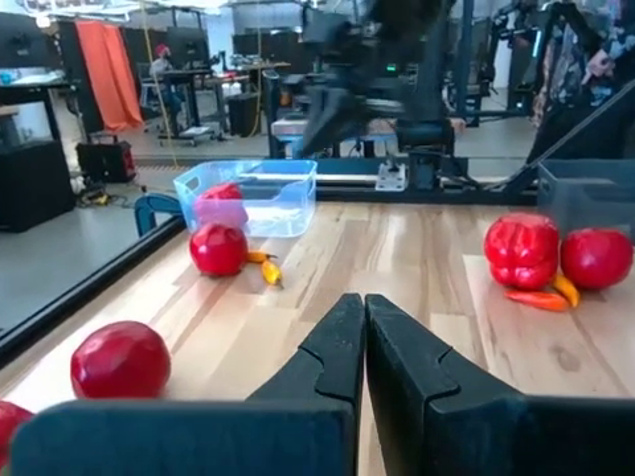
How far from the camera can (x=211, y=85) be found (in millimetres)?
5304

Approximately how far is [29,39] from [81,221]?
66.56 inches

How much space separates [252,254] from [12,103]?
3.942 metres

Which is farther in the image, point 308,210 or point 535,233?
point 308,210

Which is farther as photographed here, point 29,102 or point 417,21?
point 29,102

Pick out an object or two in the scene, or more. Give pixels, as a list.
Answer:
- clear basket (248, 196)

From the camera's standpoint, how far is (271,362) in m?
0.363

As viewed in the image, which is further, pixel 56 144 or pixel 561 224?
pixel 56 144

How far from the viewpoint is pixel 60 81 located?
3.763 m

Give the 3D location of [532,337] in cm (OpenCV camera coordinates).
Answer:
(19.2, 8.9, 37.6)

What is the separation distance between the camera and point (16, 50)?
3552mm

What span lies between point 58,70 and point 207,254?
431.5 cm

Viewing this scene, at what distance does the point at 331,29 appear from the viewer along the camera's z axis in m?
0.419

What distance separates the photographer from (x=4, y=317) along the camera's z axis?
2.063 m

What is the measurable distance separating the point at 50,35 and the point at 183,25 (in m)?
1.580

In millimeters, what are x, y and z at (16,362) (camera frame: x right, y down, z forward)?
(-264, 110, 377)

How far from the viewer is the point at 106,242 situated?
9.546 feet

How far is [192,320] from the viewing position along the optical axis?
42.8 cm
